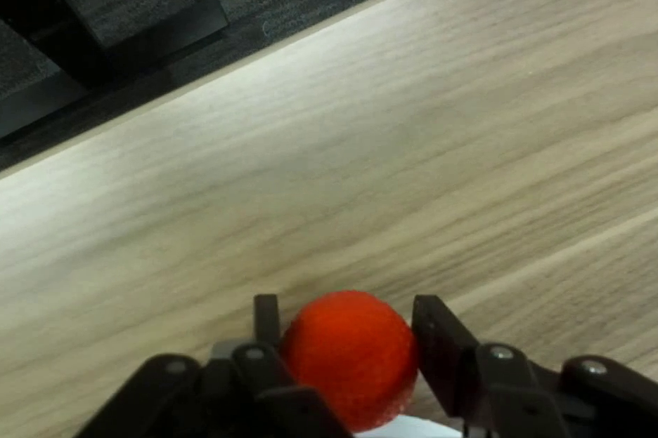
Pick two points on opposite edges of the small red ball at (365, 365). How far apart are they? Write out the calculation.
Actual span ≈ 4.4 cm
Endpoints: (304, 307), (407, 404)
Span in pixels = √((407 - 304)² + (404 - 307)²) = 141 px
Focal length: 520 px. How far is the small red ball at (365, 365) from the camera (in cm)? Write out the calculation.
Distance from the camera = focal length · actual span / span in pixels = 520 · 4.4 / 141 = 16.2 cm
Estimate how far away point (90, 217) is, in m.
0.197
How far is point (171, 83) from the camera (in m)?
1.217
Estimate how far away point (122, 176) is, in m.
0.195
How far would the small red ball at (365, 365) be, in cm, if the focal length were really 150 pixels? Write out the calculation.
Distance from the camera = focal length · actual span / span in pixels = 150 · 4.4 / 141 = 4.7 cm
